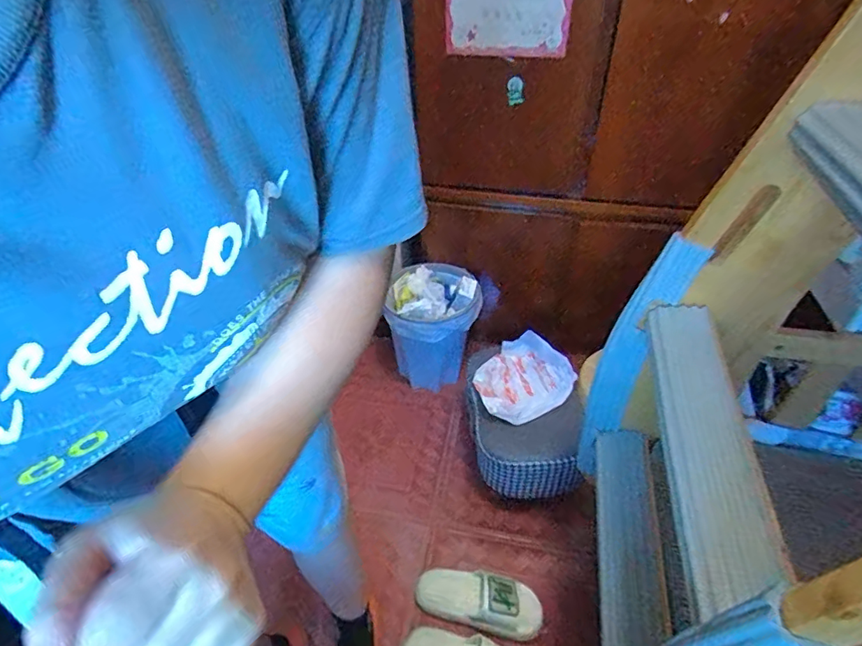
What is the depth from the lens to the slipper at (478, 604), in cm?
99.0
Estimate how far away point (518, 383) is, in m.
1.126
